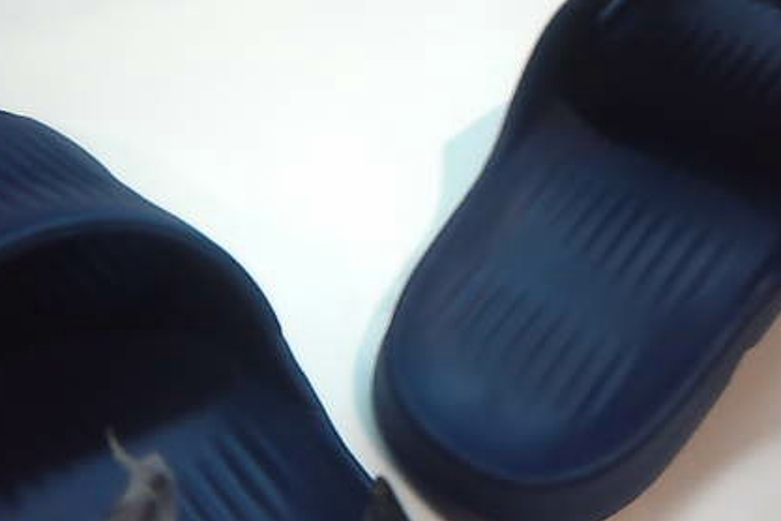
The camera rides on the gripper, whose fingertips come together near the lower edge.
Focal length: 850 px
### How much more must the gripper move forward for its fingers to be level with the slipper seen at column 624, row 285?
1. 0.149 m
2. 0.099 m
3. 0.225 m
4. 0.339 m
1

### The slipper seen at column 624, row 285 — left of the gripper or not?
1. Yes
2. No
2

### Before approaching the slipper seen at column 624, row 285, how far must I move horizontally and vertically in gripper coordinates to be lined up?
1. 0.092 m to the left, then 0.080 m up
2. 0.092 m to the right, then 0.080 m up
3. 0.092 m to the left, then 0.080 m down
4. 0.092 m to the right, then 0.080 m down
4

